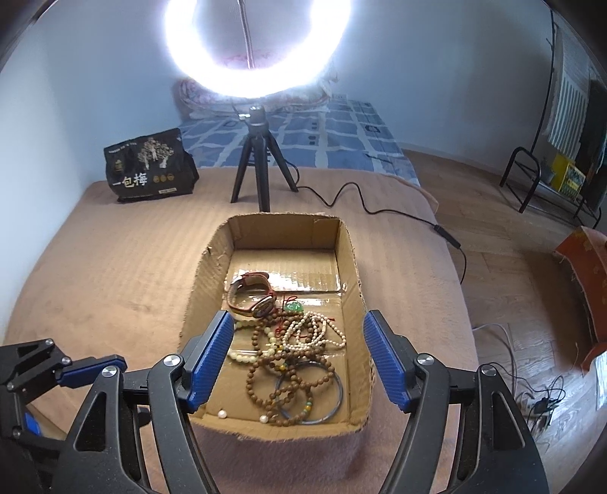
Input: If you measured from the camera, would the point at x=463, y=378 or the point at x=154, y=78 be closer?
Output: The point at x=463, y=378, it seems.
Input: What is the depth value of the point at x=227, y=124? A rough figure will do.
Output: Estimated at 847 millimeters.
Input: how far is it the point at x=304, y=411 to the point at x=124, y=291
A rough figure will do.
Output: Best guess: 323 millimeters.
Input: What is the depth value of the point at x=225, y=291? A rough figure will do.
Output: 300 millimeters, roughly.
Input: whats closer to the camera the point at x=124, y=291 or the point at x=304, y=411
Output: Closer: the point at x=304, y=411
Input: Does the point at x=227, y=249 lie beyond 410 millimeters of the camera?
Output: no
